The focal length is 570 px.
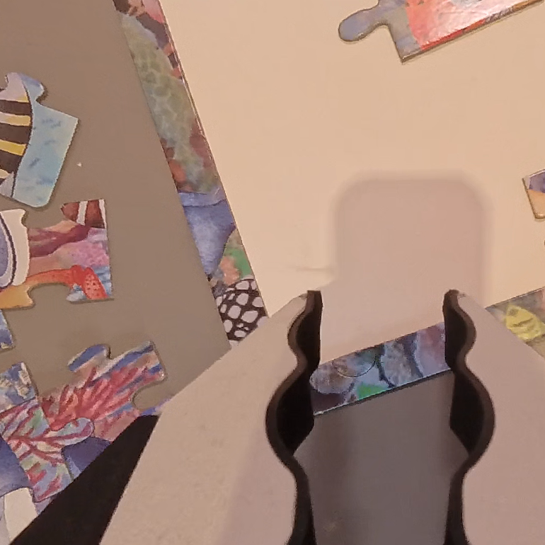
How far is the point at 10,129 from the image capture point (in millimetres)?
231

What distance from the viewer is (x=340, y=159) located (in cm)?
19.2

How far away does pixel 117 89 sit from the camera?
221 millimetres

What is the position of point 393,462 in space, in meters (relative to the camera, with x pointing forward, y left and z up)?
(0.174, -0.041, -0.063)

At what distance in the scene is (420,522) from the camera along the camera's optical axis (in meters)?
0.169

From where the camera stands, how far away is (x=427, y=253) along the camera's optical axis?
17.9 cm

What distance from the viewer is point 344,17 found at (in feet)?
0.647

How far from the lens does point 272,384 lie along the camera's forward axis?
99 millimetres

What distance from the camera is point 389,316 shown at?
0.592 ft

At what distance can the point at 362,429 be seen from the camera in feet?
0.587
